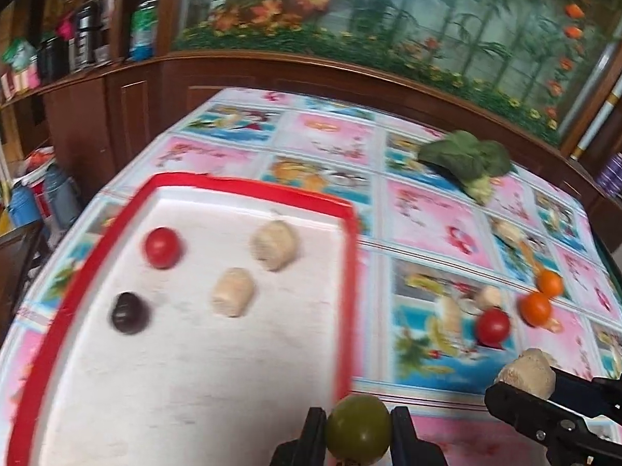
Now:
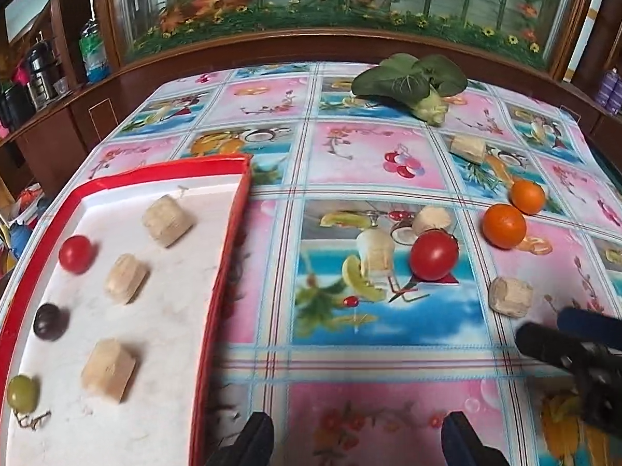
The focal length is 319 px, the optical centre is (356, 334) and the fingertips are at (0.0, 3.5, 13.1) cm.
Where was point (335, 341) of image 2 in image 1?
[425, 384]
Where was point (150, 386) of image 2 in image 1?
[266, 405]
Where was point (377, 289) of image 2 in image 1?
[452, 347]
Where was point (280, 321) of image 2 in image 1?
[383, 362]
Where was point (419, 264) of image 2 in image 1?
[484, 333]
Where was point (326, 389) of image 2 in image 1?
[423, 422]
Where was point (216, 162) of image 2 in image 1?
[320, 200]
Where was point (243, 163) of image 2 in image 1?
[348, 210]
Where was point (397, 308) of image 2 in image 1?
[466, 364]
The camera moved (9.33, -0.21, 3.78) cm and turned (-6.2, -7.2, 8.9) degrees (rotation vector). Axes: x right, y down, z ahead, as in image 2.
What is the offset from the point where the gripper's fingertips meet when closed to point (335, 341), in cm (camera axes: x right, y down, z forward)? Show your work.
In image 1: (425, 384)
Lens distortion: small
With the camera's turn undone = (425, 384) rotated by (6.2, 7.2, -8.9) degrees = (472, 336)
Parallax in x = 472 - 335 = 137 px
Pixels from centre = 472 - 356 = 116 px
Depth = (focal length * move right - pixels from centre * move ahead) / parallax = (319 * 9.33 - 116 * 3.78) / 137 = (2976.27 - 438.48) / 137 = 2537.79 / 137 = 18.5 cm
Right of the camera = (x - centre x) * depth / focal length = (335 - 356) * 18.5 / 319 = -1.2 cm
Down from the camera = (y - centre y) * depth / focal length = (341 - 334) * 18.5 / 319 = 0.4 cm
Offset = (right, down, depth) - fingertips = (-1.2, 0.4, 18.5) - (0.0, 3.5, 13.1) = (-1.2, -3.1, 5.4) cm
Between the fingers? no
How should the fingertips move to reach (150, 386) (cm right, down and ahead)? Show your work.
In image 1: (266, 405)
Lens distortion: too large to triangulate
Depth: about 15.3 cm
Right of the camera: about -11.8 cm
Down from the camera: about 3.0 cm
Offset = (right, down, depth) - fingertips = (-11.8, 3.0, 15.3) - (0.0, 3.5, 13.1) = (-11.8, -0.5, 2.2) cm
Between the fingers? no
